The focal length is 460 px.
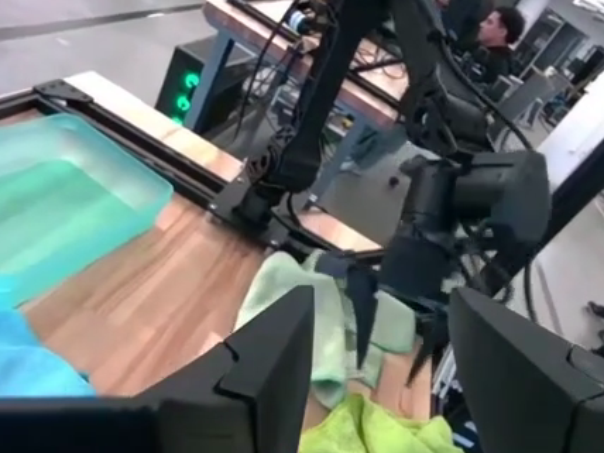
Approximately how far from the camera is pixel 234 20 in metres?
1.667

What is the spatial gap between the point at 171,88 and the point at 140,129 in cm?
154.5

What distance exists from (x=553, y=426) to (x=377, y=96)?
5.428ft

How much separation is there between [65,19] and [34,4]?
0.168 m

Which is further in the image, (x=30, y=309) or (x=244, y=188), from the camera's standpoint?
(x=244, y=188)

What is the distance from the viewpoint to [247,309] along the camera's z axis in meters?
0.597

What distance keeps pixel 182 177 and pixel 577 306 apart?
3.362 m

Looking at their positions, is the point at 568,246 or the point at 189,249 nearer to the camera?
the point at 189,249

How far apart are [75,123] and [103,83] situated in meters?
0.255

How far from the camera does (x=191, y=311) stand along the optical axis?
0.581 meters

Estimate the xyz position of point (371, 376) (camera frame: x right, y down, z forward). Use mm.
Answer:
(97, 206, 621)

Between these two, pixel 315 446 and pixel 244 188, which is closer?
pixel 315 446

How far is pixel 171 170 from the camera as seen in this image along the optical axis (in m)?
0.766

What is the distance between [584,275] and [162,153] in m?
3.927

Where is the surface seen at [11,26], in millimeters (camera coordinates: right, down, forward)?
(-1567, -1090, 2640)

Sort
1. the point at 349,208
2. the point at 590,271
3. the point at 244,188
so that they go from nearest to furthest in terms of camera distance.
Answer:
the point at 244,188 < the point at 349,208 < the point at 590,271

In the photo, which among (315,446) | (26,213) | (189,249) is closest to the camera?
(315,446)

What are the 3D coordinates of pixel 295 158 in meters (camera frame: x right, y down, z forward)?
(-0.008, -0.099, 0.676)

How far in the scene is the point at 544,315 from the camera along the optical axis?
2.897 m

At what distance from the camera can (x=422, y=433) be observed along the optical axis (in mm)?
534

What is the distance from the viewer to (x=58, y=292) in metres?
0.523

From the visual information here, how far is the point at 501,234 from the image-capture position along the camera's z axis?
1.285ft

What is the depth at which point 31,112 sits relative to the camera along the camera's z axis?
2.389 ft
